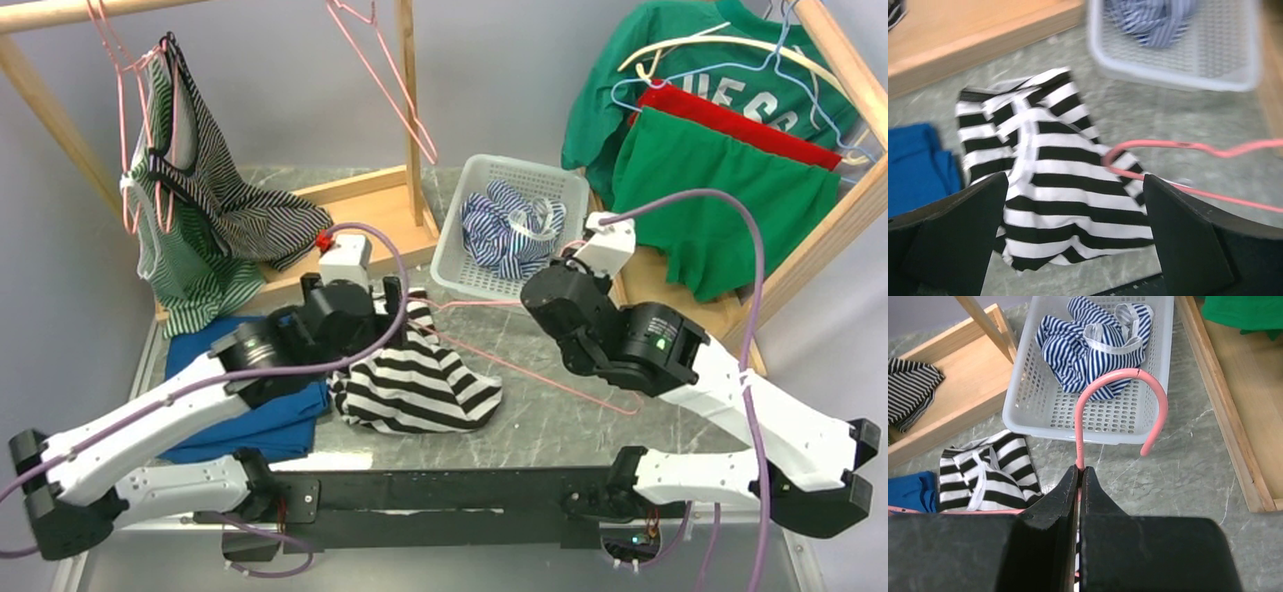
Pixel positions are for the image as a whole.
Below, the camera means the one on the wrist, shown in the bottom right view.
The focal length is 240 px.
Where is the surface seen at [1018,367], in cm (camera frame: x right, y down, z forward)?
(-12.9, -13.5, 43.4)

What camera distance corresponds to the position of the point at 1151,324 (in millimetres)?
487

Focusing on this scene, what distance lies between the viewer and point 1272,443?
0.408 m

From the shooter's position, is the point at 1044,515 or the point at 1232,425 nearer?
the point at 1044,515

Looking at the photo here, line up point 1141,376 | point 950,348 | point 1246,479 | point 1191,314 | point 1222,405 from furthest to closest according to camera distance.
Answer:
point 950,348, point 1191,314, point 1222,405, point 1246,479, point 1141,376

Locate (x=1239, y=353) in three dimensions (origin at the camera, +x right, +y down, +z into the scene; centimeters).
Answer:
(28.7, -17.1, 46.1)

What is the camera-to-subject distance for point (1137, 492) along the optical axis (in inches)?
17.10

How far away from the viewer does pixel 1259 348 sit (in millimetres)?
457

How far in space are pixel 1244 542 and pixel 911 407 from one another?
730mm

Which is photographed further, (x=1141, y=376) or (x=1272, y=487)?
(x=1272, y=487)

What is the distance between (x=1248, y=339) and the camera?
465 millimetres

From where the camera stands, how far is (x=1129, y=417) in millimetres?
469

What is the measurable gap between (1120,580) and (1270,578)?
46.6cm

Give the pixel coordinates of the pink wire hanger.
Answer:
(1079, 437)

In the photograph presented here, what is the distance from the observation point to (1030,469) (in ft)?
1.558

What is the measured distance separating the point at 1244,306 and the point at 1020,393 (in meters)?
0.354

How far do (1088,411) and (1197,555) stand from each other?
1.529ft

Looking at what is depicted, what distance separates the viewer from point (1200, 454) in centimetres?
43.1
